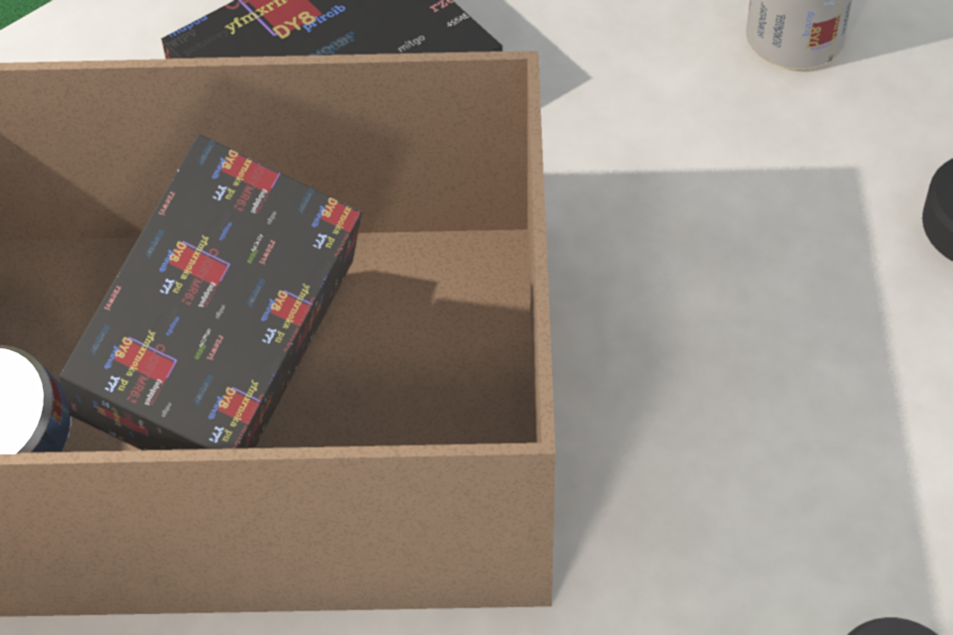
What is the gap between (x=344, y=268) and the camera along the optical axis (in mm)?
1108

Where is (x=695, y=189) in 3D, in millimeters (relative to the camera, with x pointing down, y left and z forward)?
(-91, -155, 1318)

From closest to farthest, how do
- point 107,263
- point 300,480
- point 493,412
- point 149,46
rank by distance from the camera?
point 300,480 → point 493,412 → point 107,263 → point 149,46

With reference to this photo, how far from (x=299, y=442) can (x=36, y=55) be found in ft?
1.374

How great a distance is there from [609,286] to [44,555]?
1.392ft

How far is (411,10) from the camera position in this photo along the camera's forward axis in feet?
4.418

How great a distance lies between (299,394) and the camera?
121.4 centimetres

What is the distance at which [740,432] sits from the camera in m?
1.193

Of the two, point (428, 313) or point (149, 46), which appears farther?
point (149, 46)

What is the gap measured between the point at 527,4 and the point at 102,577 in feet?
1.920

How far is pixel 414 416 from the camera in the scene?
1.202 m

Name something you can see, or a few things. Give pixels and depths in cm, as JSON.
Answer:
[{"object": "box", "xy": [211, 307], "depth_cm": 102.7}]

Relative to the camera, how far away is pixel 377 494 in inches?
39.99

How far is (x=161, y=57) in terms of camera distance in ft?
4.619

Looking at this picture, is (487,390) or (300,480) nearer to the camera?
(300,480)

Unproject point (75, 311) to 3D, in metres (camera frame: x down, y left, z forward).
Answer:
(-0.004, 0.272, 1.260)

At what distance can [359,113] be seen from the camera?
1.199 meters

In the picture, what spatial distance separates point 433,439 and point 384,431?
0.105 feet
